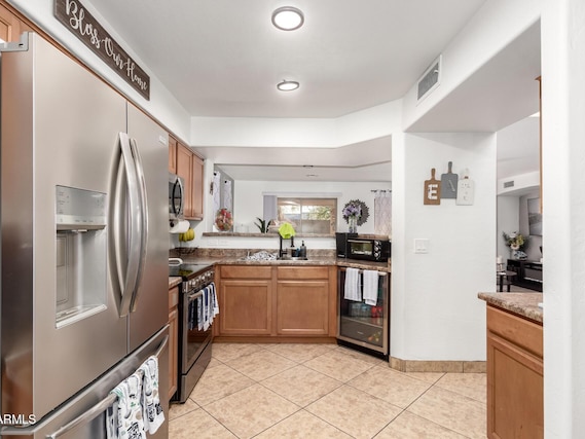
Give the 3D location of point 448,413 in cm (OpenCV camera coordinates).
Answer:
(105, 131, 208)

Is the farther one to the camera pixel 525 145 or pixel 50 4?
pixel 525 145

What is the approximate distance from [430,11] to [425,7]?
5 cm

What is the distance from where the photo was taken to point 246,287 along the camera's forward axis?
10.6ft

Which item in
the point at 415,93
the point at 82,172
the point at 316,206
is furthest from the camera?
the point at 316,206

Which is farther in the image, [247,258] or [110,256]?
[247,258]

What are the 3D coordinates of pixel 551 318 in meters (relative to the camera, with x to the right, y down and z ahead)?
(0.95, 0.36, 1.14)

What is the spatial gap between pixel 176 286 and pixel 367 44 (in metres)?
1.99

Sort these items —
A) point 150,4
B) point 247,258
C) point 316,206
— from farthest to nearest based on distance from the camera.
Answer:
point 316,206
point 247,258
point 150,4

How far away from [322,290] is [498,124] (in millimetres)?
2160

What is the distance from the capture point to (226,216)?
4.12 metres

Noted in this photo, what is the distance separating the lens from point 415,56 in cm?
209

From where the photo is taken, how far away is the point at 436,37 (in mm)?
1879

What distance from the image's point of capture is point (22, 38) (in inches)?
31.0

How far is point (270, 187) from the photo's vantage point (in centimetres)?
689

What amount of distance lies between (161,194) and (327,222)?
5.74m

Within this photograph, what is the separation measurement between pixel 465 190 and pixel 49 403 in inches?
116

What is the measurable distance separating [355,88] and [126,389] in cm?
251

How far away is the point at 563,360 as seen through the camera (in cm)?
109

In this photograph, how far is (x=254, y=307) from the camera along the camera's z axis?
3235mm

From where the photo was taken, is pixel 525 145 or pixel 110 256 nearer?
pixel 110 256

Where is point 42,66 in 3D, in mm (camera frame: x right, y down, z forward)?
(-652, -399, 806)

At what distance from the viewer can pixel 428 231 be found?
2.71 metres
